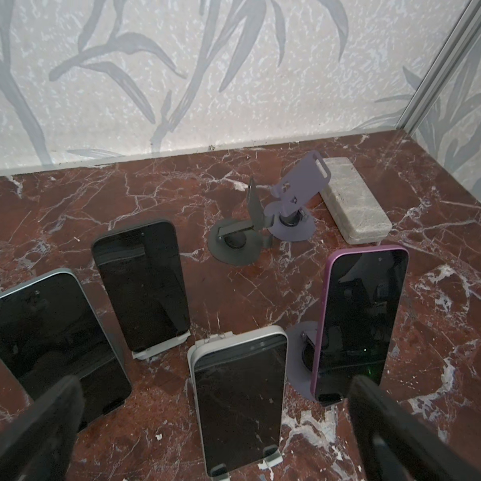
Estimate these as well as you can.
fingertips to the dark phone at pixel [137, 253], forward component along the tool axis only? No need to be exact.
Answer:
6 inches
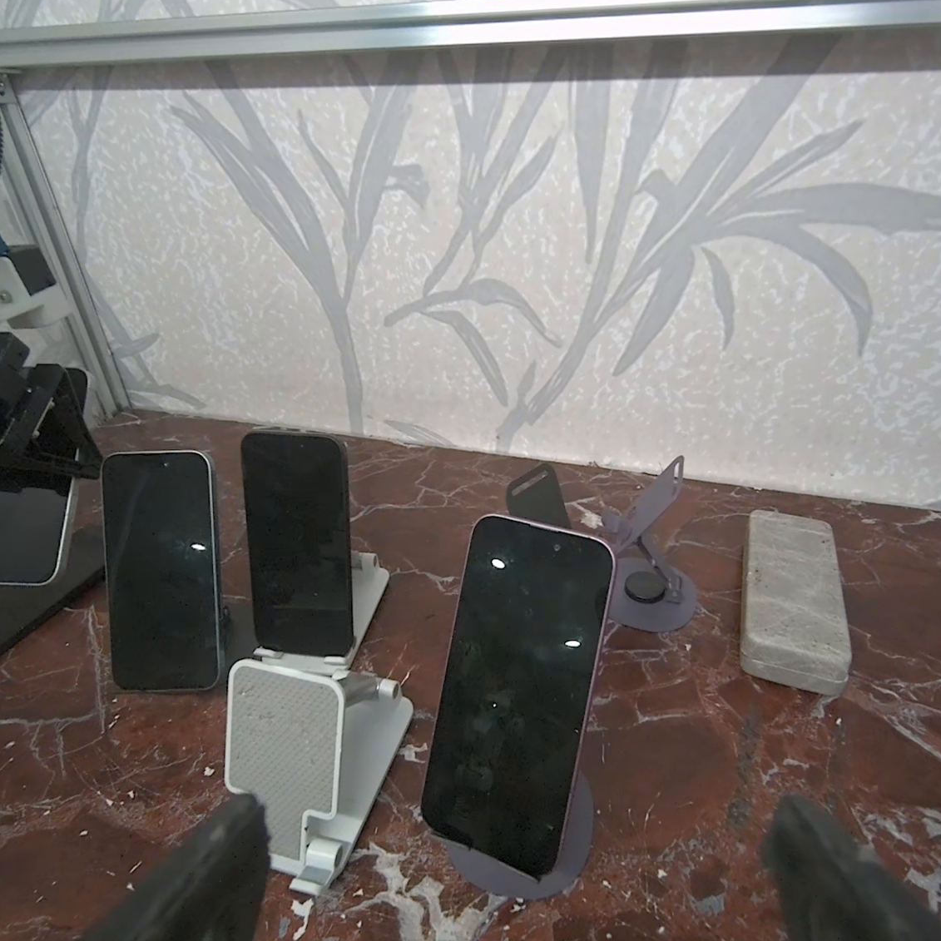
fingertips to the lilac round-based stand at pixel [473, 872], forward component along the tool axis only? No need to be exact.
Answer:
5 inches
